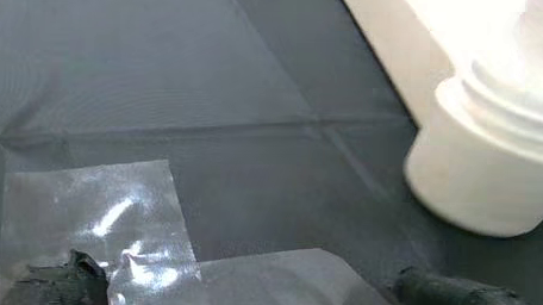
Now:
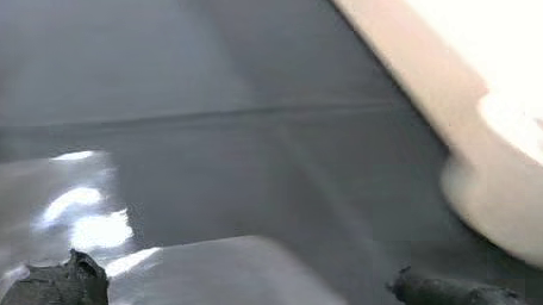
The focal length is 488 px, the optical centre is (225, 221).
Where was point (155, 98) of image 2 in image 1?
[207, 107]
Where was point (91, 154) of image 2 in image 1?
[147, 162]
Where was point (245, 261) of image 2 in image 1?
[300, 275]
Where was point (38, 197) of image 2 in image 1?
[97, 203]
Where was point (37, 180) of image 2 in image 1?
[96, 187]
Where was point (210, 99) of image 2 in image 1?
[261, 109]
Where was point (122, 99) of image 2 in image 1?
[175, 107]
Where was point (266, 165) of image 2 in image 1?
[318, 177]
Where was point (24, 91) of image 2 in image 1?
[81, 97]
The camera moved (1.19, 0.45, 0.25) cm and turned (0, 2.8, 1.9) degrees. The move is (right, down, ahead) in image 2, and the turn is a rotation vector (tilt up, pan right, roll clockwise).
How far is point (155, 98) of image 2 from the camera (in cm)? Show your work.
In image 1: (207, 107)
Lens distortion: small
With the camera's turn undone = (207, 107) rotated by (0, -2.8, -1.9) degrees = (179, 108)
Shift in x = 179 − 155 = 24 px
Pixels from centre = 179 − 225 = -46 px
Depth = (focal length × move right − pixels from centre × move ahead) ÷ shift = (488 × 1.19 − (-46) × 0.25) ÷ 24 = (580.72 − (-11.5)) ÷ 24 = 592.22 ÷ 24 = 24.7 cm
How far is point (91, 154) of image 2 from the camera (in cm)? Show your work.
In image 1: (147, 162)
Lens distortion: small
With the camera's turn undone = (147, 162) rotated by (0, -2.8, -1.9) degrees = (120, 164)
Shift in x = 120 − 91 = 29 px
Pixels from centre = 120 − 225 = -105 px
Depth = (focal length × move right − pixels from centre × move ahead) ÷ shift = (488 × 1.19 − (-105) × 0.25) ÷ 29 = (580.72 − (-26.25)) ÷ 29 = 606.97 ÷ 29 = 20.9 cm
